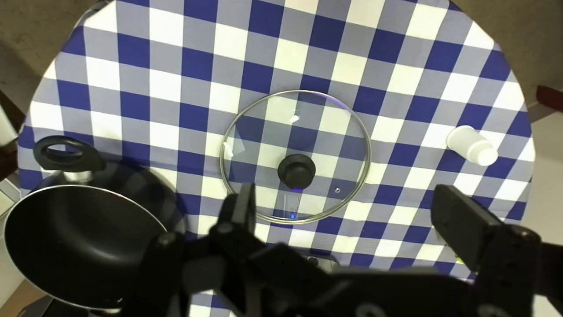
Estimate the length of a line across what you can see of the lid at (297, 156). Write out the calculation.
Physical size ≈ 24.4 cm
Edges: (242, 110), (349, 200)
Apparent size = sqrt((349 - 242)^2 + (200 - 110)^2) = 140 px
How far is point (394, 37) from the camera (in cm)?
44.7
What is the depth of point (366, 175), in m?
0.544
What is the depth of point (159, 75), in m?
0.466
